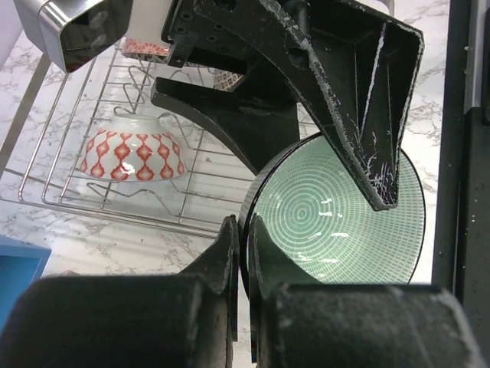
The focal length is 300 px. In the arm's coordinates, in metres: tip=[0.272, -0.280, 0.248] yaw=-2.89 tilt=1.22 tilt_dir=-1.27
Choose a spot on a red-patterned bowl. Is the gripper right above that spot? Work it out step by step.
Red-patterned bowl: at (130, 149)
Where the gripper would land: (276, 262)
Offset right in the picture ≈ -0.131 m
Offset up in the picture ≈ 0.099 m
Picture right, in the arm's axes = (cos(yaw), sin(yaw)) = (cos(-2.89), sin(-2.89)) = (-0.969, -0.249)
Picture up, in the arm's axes = (-sin(yaw), cos(yaw)) = (0.249, -0.969)
Move = offset right × picture right + offset up × picture up = -0.131 × (-0.969, -0.249) + 0.099 × (0.249, -0.969) = (0.152, -0.063) m
Goal = tip + move = (0.272, -0.280) + (0.152, -0.063) = (0.424, -0.343) m
Length of the move = √(0.152² + (-0.063)²) = 0.165 m
Lined up (within 0.02 m)? 0.165 ≥ 0.02, so no
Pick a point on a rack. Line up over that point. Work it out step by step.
Rack: at (189, 205)
Where the gripper would land: (276, 262)
Offset right in the picture ≈ -0.113 m
Offset up in the picture ≈ 0.075 m
Picture right, in the arm's axes = (cos(yaw), sin(yaw)) = (cos(-2.89), sin(-2.89)) = (-0.969, -0.249)
Picture up, in the arm's axes = (-sin(yaw), cos(yaw)) = (0.249, -0.969)
Move = offset right × picture right + offset up × picture up = -0.113 × (-0.969, -0.249) + 0.075 × (0.249, -0.969) = (0.128, -0.045) m
Goal = tip + move = (0.272, -0.280) + (0.128, -0.045) = (0.400, -0.325) m
Length of the move = √(0.128² + (-0.045)²) = 0.136 m
Lined up before moving (within 0.02 m)? 0.136 ≥ 0.02, so no
